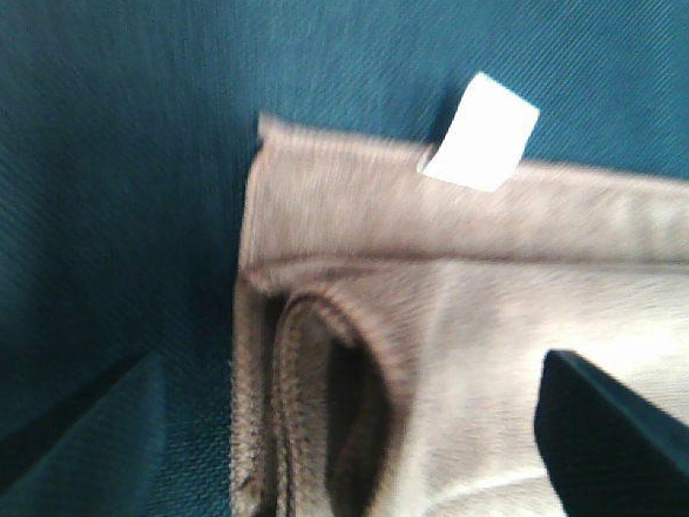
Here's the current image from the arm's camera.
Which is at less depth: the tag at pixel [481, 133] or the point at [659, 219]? It looks like the tag at pixel [481, 133] is nearer.
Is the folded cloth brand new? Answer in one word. Unknown
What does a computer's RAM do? Temporarily holds data in use
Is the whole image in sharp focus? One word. No
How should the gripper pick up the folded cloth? Pinch the folded layers gently together
